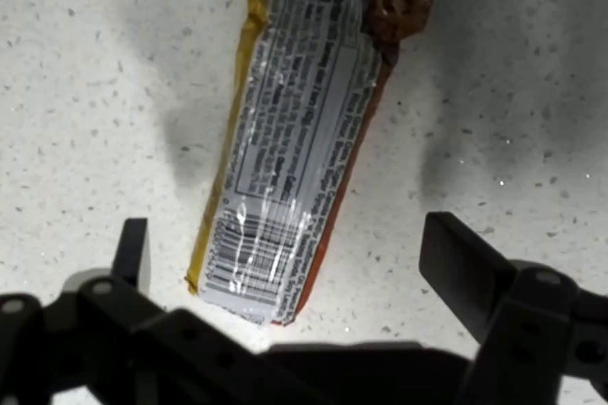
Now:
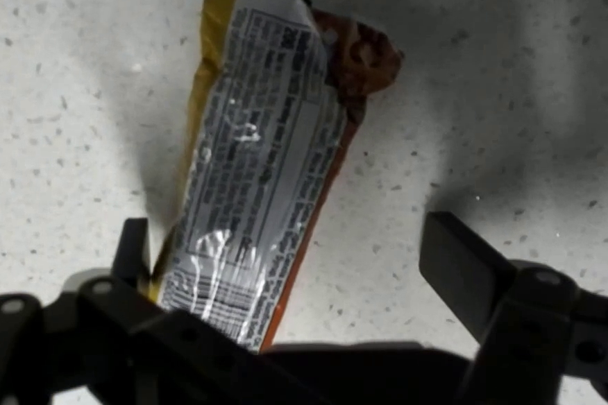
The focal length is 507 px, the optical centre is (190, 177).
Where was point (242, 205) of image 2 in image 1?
[286, 145]
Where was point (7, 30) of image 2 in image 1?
[70, 1]
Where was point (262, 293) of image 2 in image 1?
[306, 230]
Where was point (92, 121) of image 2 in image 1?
[146, 82]
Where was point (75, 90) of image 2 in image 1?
[130, 54]
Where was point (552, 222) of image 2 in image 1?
[581, 163]
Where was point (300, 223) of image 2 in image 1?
[340, 162]
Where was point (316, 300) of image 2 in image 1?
[355, 248]
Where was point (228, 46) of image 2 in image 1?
[272, 1]
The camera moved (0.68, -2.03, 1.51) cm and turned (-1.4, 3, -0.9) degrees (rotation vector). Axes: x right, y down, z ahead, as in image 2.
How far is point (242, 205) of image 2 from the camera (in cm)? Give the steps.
In image 1: (286, 145)
Lens distortion: small
With the camera's turn undone = (286, 145) rotated by (1.4, -3, 0.9) degrees = (259, 134)
Parallax in y = 134 - 205 = -71 px
Pixels from centre = 134 - 177 = -43 px
Depth = (focal length × move down - pixels from centre × move ahead) / parallax = (507 × (-2.03) - (-43) × 1.51) / (-71) = (-1029.21 - (-64.93)) / (-71) = -964.28 / (-71) = 13.6 cm
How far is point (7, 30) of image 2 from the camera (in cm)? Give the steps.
In image 1: (70, 1)
Lens distortion: small
With the camera's turn undone = (70, 1) rotated by (1.4, -3, 0.9) degrees = (43, -18)
Parallax in y = -18 - 30 = -48 px
Pixels from centre = -18 - 177 = -195 px
Depth = (focal length × move down - pixels from centre × move ahead) / parallax = (507 × (-2.03) - (-195) × 1.51) / (-48) = (-1029.21 - (-294.45)) / (-48) = -734.76 / (-48) = 15.3 cm
